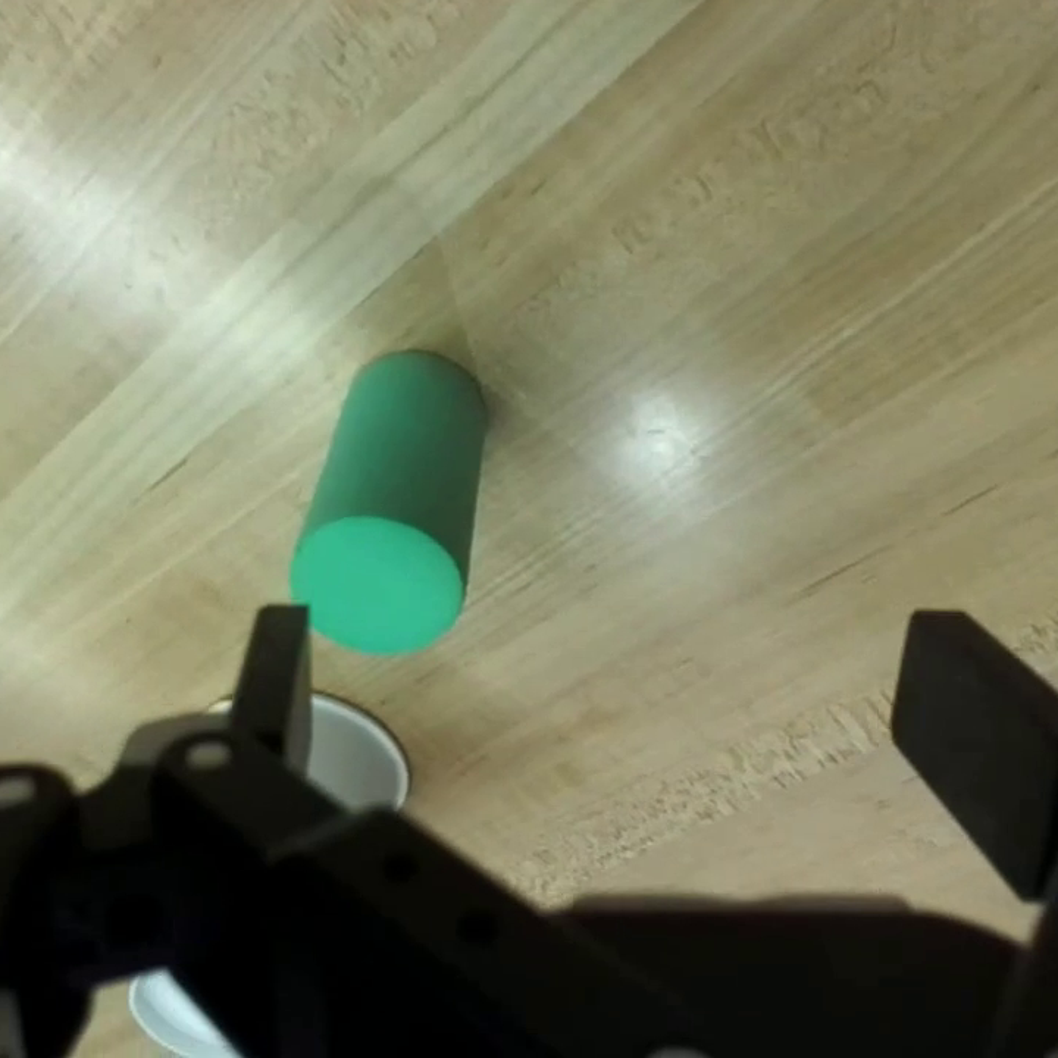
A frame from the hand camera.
Does the width of the green cylinder @ [385, 541] exceed 66 mm?
Answer:
no
If I'm looking through this camera, how far away is the green cylinder @ [385, 541]? (in mm) Digits only.
Answer:
214
